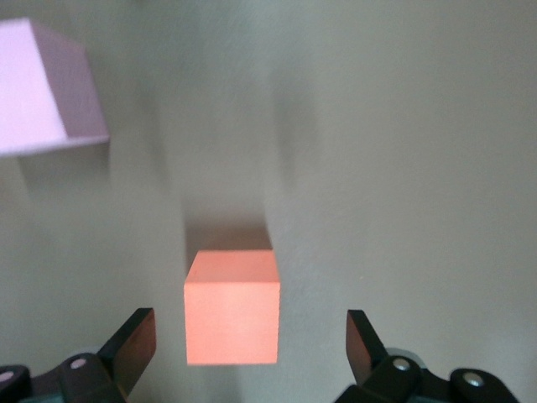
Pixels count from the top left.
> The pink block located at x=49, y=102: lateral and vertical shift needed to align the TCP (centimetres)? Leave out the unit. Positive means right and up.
[-11.2, +11.7]
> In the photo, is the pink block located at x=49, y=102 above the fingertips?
yes
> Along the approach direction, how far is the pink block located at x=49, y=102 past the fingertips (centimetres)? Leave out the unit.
2.4
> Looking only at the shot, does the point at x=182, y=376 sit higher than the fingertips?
no
